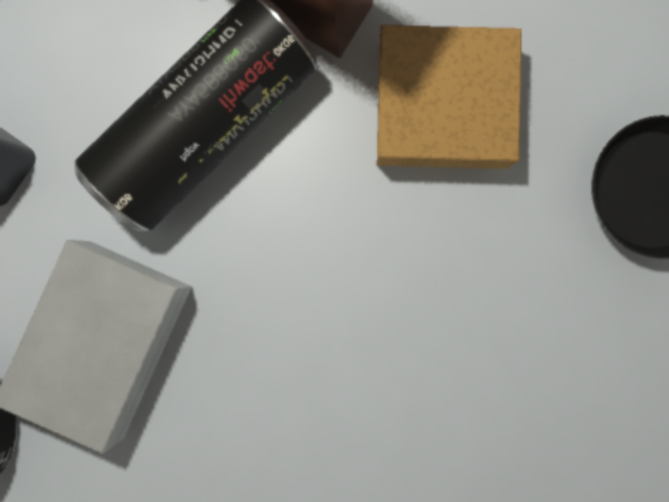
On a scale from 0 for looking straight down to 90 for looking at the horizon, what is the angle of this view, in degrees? about 3°
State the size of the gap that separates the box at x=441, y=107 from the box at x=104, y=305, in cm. about 12.7 centimetres
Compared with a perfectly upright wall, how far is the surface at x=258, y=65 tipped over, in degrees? about 64°
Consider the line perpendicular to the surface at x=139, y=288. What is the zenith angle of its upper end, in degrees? about 0°
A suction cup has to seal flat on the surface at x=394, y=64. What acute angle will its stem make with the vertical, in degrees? about 0°
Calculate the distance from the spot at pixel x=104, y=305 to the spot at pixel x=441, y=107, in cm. about 20.7 centimetres
